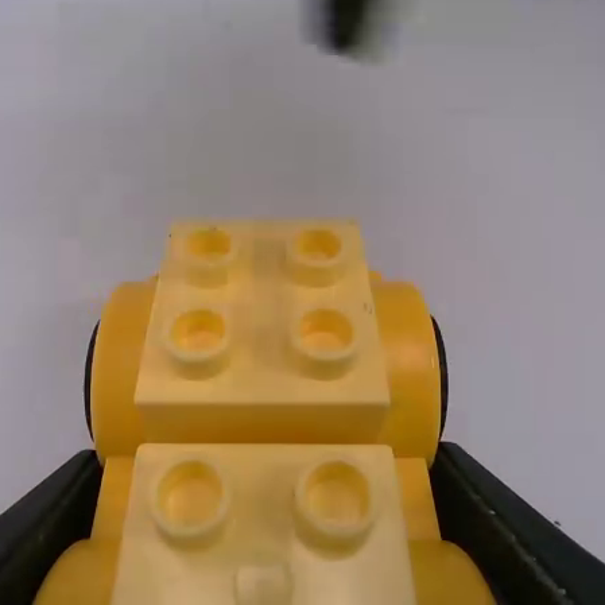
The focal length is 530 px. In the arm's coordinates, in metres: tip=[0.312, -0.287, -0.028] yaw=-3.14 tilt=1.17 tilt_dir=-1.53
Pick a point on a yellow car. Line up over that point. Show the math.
Yellow car: at (263, 387)
Spot straight below the gripper: (266, 477)
Gap right in the picture ≈ 0.002 m
Gap up in the picture ≈ -0.001 m
Picture right, in the arm's axes = (cos(yaw), sin(yaw)) = (cos(-3.14), sin(-3.14)) = (-1.000, -0.002)
Picture up, in the arm's axes = (-sin(yaw), cos(yaw)) = (0.002, -1.000)
Move = gap right * picture right + gap up * picture up = 0.002 * (-1.000, -0.002) + (-0.001) * (0.002, -1.000) = (-0.002, 0.001) m
New position = tip + move = (0.312, -0.287) + (-0.002, 0.001) = (0.310, -0.286) m
Distance to move = sqrt((-0.002)^2 + 0.001^2) = 0.002 m
Already lined up (within 0.02 m)? 0.002 < 0.02, so yes
